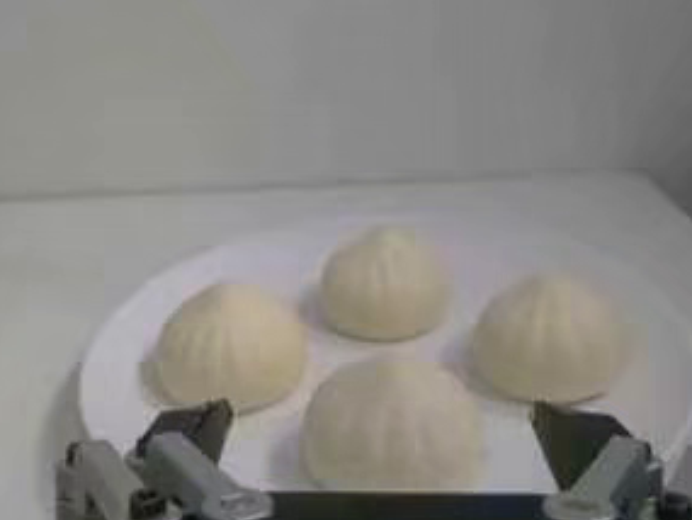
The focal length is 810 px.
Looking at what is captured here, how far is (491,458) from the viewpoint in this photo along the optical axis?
1.197 ft

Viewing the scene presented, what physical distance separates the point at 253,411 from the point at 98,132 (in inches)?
15.40

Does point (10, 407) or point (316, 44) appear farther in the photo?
point (316, 44)

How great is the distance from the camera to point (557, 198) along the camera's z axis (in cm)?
68.5

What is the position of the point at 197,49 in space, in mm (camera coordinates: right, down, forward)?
(-125, -177, 674)

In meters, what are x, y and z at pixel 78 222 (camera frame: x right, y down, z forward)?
(-0.221, -0.031, 0.665)

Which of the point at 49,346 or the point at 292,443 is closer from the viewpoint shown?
the point at 292,443

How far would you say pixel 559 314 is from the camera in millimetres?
388

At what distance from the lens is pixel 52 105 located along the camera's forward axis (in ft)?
2.256

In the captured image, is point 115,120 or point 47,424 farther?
point 115,120

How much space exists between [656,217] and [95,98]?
47.4cm

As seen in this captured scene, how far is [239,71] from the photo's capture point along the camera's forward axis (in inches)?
26.90

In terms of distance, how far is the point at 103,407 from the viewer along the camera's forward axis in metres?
0.376

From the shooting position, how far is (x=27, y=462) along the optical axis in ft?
1.266

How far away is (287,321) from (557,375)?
0.136 metres

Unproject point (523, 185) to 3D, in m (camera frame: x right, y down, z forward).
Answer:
(0.157, -0.066, 0.714)

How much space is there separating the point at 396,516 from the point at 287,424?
0.780 feet

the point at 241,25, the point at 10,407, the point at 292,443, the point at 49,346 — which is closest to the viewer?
the point at 292,443

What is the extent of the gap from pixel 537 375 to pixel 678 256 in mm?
225

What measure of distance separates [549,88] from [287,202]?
252 mm

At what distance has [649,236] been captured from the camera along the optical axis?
0.594 meters

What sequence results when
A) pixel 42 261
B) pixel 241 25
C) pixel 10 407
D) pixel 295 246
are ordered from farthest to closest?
pixel 241 25, pixel 42 261, pixel 295 246, pixel 10 407

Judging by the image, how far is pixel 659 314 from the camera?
0.426m
